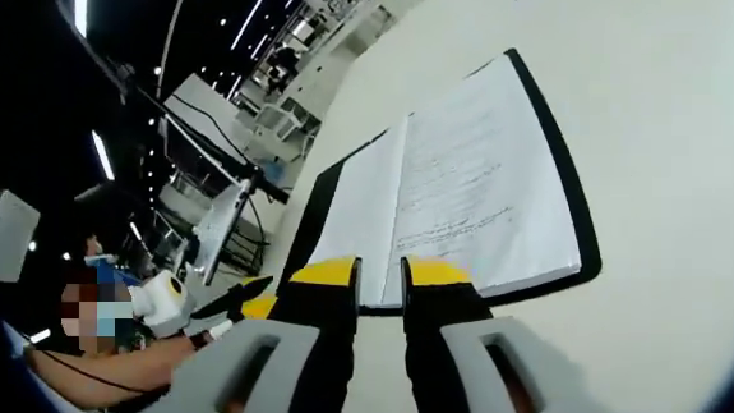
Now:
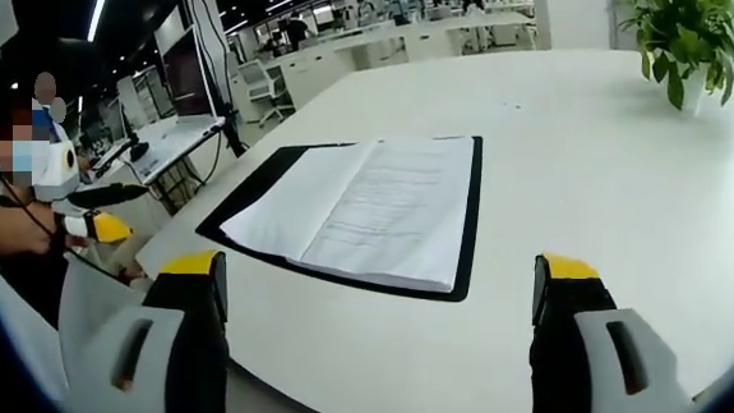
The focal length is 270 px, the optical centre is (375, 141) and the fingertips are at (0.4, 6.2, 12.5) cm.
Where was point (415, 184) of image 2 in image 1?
[473, 144]
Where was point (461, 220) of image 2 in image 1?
[550, 162]
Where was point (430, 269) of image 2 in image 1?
[547, 254]
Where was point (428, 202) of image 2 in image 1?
[500, 160]
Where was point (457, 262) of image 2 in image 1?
[572, 225]
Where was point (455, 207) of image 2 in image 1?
[534, 149]
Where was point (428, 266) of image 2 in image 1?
[542, 250]
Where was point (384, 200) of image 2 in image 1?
[447, 183]
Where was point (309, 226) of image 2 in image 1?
[378, 256]
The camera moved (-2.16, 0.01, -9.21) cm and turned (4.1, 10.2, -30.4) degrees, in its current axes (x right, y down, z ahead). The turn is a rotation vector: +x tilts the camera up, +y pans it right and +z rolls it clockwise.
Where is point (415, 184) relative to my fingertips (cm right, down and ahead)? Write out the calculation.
In image 1: (473, 144)
Lens distortion: too large to triangulate
Estimated depth ≈ 38.6 cm
Right of the camera ≈ 5.8 cm
Down from the camera ≈ 6.3 cm
Offset = (right, down, depth) - fingertips = (5.8, 6.3, 38.6) - (0.4, 6.2, 12.5) = (5.4, 0.1, 26.1) cm
Between the fingers? no
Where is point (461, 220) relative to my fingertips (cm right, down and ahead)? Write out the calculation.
In image 1: (550, 162)
Lens distortion: too large to triangulate
Estimated depth ≈ 30.0 cm
Right of the camera ≈ 10.2 cm
Down from the camera ≈ 9.4 cm
Offset = (right, down, depth) - fingertips = (10.2, 9.4, 30.0) - (0.4, 6.2, 12.5) = (9.8, 3.2, 17.5) cm
Between the fingers? no
